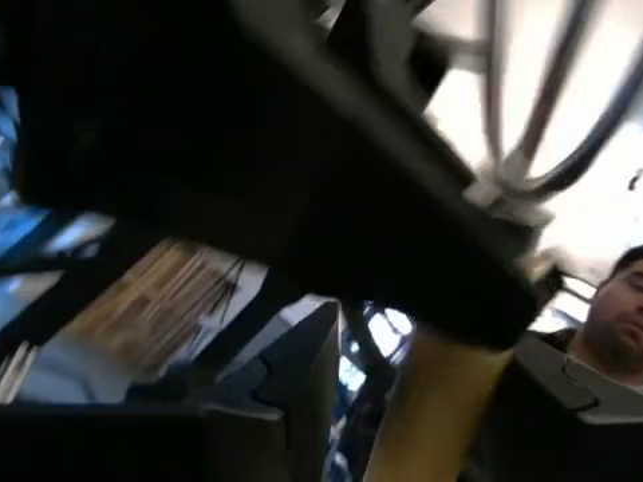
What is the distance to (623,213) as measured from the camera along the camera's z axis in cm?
249.2

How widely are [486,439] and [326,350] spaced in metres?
0.037

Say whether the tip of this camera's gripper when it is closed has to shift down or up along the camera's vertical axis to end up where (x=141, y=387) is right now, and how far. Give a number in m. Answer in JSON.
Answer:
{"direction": "down", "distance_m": 0.200}

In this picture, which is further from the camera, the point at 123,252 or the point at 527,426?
the point at 123,252

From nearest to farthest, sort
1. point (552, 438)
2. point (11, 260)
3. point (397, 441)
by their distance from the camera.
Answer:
point (552, 438)
point (397, 441)
point (11, 260)

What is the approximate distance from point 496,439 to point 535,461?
0.014 metres

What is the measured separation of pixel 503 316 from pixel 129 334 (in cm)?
378.2

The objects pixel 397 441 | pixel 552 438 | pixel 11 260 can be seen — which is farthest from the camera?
pixel 11 260

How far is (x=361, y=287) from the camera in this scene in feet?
0.237

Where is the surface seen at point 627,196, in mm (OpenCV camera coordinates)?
(1792, -264, 2390)

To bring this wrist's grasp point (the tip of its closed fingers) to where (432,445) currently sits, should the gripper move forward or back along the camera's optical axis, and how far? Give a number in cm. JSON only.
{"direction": "back", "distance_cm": 3.1}

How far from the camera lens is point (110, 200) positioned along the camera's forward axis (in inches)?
3.03

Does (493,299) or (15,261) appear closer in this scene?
(493,299)

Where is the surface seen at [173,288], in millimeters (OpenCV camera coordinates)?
(-1188, 385, 3602)

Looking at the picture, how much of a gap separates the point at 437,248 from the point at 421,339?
0.063 ft

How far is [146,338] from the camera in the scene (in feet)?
11.565

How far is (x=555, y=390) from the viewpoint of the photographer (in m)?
0.060

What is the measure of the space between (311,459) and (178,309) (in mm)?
3779

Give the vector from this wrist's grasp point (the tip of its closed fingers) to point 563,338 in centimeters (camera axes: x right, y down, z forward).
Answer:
(43.5, 16.2, 66.7)

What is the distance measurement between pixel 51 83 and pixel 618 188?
2954 millimetres

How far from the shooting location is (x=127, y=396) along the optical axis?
688 mm

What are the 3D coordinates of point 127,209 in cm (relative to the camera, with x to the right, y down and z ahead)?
(-3.4, -0.5, 7.8)

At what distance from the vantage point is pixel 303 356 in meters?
0.074

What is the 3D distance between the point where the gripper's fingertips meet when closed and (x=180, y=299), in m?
3.742

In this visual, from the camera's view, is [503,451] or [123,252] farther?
[123,252]

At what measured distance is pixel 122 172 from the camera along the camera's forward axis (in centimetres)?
7.4

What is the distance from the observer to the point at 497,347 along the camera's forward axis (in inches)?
2.80
